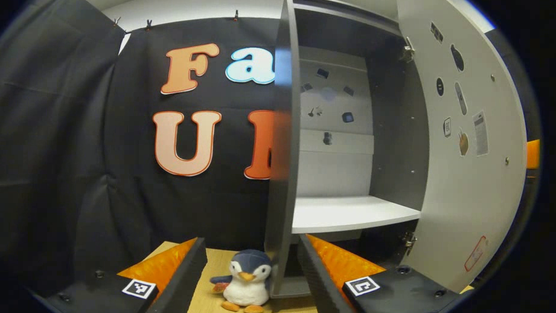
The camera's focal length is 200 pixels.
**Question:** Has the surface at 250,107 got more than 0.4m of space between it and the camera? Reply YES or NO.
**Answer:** YES

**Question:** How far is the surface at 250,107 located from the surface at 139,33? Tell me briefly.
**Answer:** About 0.900m apart.

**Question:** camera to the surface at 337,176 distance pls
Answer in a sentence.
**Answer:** The depth is 0.642m.

